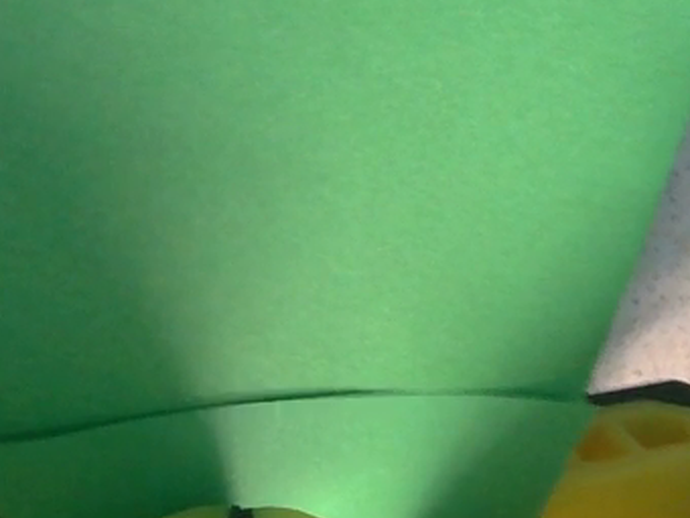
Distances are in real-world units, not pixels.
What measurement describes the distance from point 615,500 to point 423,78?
0.081 m

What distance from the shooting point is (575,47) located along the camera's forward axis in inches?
4.65

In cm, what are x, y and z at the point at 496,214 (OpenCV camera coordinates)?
(2.1, -0.6, 11.5)

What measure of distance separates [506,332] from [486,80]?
4.1 centimetres

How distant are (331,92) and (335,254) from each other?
0.063 ft

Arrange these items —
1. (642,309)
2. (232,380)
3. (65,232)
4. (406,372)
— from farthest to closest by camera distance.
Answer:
(642,309) > (406,372) > (232,380) > (65,232)

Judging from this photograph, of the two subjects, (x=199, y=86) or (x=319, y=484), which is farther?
(x=319, y=484)

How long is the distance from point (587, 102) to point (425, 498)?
6.5cm

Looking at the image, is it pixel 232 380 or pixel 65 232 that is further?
pixel 232 380

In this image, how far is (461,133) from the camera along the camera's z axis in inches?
4.07

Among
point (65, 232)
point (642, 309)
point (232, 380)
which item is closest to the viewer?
point (65, 232)

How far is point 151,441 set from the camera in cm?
8.1

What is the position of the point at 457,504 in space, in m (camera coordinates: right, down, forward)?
(0.017, 0.038, 0.126)

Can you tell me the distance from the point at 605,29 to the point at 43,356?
3.70 inches

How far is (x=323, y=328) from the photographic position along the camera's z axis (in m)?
0.095

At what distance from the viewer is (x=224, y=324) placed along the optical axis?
8.4 cm

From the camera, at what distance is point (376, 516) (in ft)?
0.381

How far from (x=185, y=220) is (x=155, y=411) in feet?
0.069

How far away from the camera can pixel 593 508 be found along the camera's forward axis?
0.135 m

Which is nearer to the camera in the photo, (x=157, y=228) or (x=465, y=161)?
(x=157, y=228)

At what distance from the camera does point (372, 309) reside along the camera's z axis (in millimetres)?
101

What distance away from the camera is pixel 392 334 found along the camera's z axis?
0.105 m

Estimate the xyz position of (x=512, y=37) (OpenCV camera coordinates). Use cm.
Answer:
(2.1, -2.8, 10.5)
